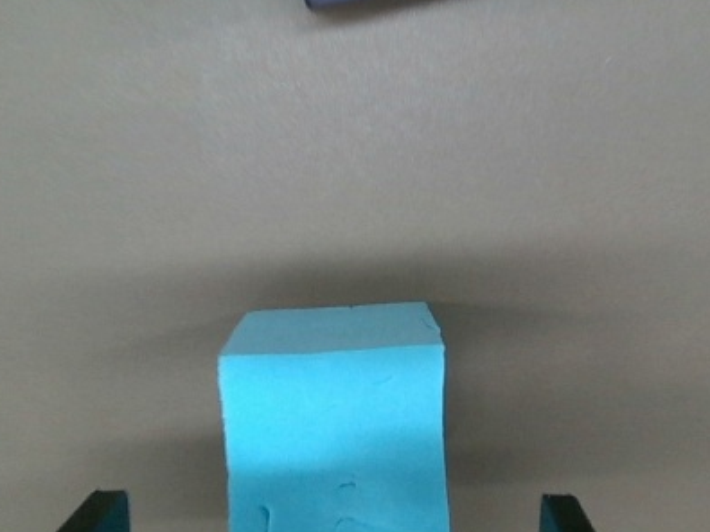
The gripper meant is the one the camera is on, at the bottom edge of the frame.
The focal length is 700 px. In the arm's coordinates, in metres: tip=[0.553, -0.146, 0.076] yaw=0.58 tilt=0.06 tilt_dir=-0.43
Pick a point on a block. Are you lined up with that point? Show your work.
Block: pixel (337, 428)
Spot straight below the gripper: (340, 467)
Offset right in the picture ≈ 0.000 m
Offset up in the picture ≈ 0.011 m
Picture right, in the arm's axes = (cos(yaw), sin(yaw)) = (cos(0.58), sin(0.58)) = (0.836, 0.548)
Picture up, in the arm's axes = (-sin(yaw), cos(yaw)) = (-0.548, 0.836)
Move = offset right · picture right + offset up · picture up = 0.000 · (0.836, 0.548) + 0.011 · (-0.548, 0.836) = (-0.006, 0.009) m
Target = tip + move = (0.553, -0.146) + (-0.006, 0.009) = (0.547, -0.137) m
Length of the move = √((-0.006)² + 0.009²) = 0.011 m
Lined up (within 0.02 m)? 0.011 < 0.02, so yes
